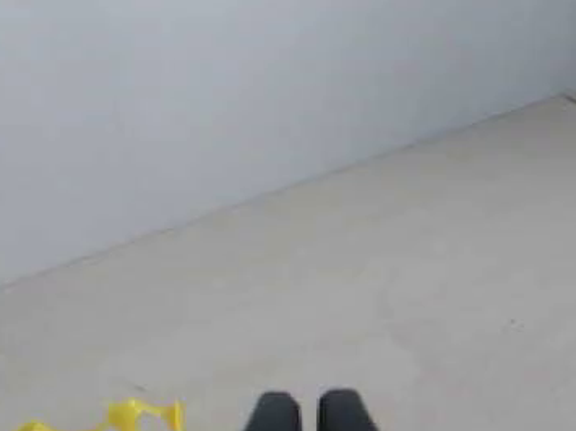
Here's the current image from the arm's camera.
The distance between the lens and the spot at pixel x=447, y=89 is 71.2 centimeters.
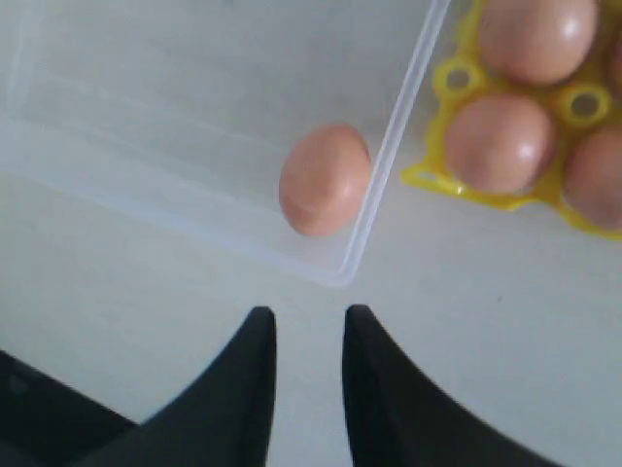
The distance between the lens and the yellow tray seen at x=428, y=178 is 21.8 centimeters.
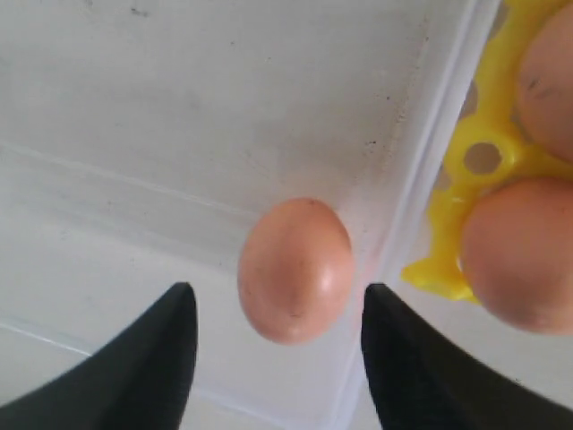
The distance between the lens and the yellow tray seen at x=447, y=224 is 13.6 centimeters.
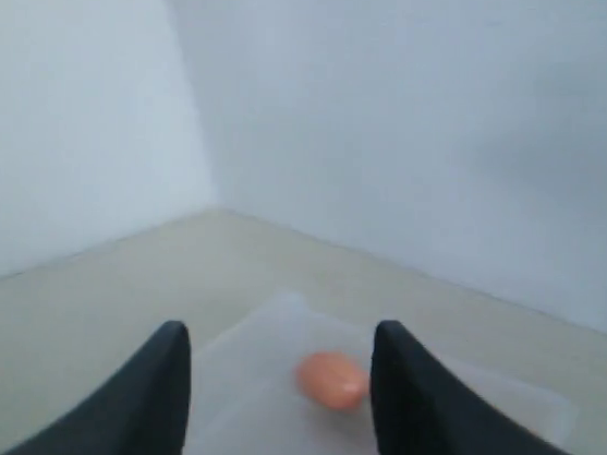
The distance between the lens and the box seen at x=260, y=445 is 40.6 centimeters.
